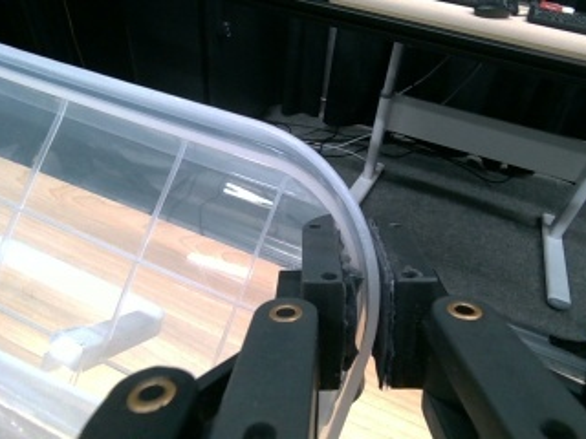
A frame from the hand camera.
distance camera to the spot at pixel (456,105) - 165.1 cm
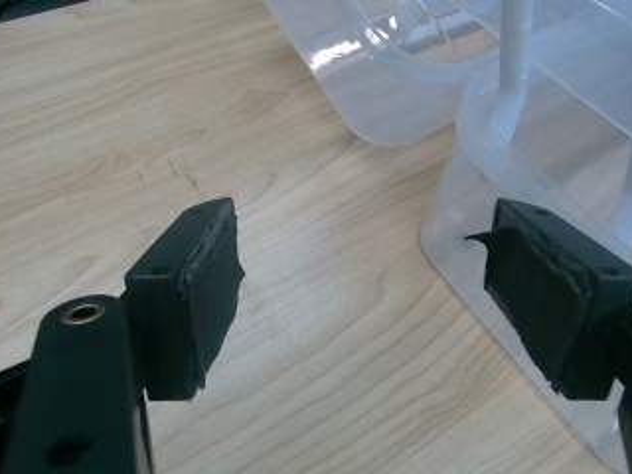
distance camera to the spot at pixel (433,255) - 24.5 cm
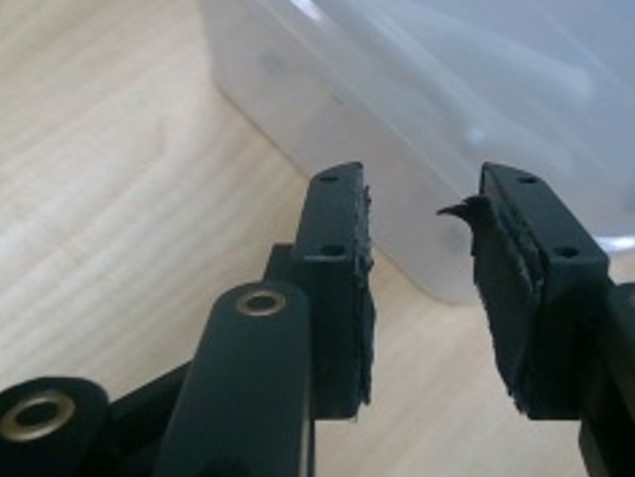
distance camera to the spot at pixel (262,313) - 7.6 cm
